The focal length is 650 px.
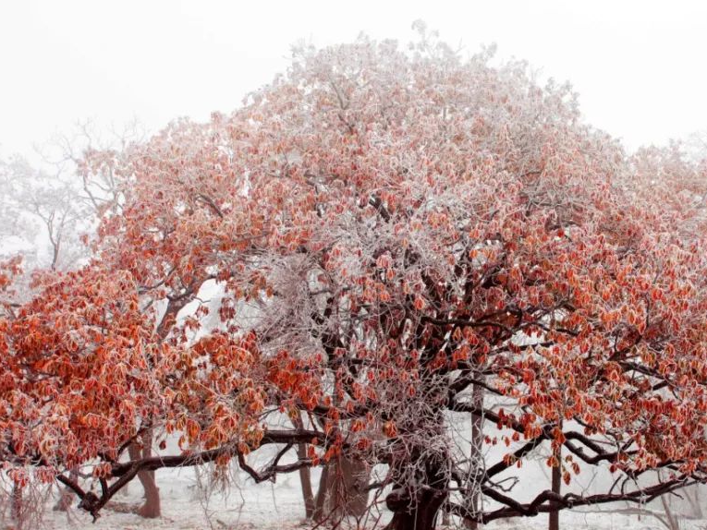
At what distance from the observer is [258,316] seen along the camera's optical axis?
1106cm

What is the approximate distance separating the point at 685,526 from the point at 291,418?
2342 centimetres

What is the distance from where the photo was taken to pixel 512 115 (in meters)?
12.1

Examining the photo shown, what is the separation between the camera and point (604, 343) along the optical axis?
869cm

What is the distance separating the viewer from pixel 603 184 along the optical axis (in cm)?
1062

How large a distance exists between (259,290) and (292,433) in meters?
2.60

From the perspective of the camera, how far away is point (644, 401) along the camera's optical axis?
8.49m

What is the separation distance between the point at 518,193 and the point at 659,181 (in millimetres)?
3699

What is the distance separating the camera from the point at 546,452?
15592 millimetres

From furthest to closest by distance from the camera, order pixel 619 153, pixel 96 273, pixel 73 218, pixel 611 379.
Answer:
pixel 73 218
pixel 619 153
pixel 96 273
pixel 611 379

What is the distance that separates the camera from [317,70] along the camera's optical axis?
1339 cm

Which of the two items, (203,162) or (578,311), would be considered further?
(203,162)

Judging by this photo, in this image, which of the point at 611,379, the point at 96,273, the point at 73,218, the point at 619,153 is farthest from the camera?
the point at 73,218

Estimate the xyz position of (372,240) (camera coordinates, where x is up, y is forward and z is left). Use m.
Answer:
(0.36, 9.64, -0.29)

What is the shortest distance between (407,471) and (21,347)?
563cm

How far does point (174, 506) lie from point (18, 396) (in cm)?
1812

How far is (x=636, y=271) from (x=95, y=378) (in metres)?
7.51

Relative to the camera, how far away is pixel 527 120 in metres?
12.1

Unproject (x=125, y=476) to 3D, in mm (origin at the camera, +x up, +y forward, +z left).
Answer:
(-3339, 10562, 3583)

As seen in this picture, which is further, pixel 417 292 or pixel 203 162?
pixel 203 162

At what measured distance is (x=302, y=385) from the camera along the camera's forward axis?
9511mm

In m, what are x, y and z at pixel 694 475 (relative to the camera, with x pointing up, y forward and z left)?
(-3.19, 9.65, -5.17)
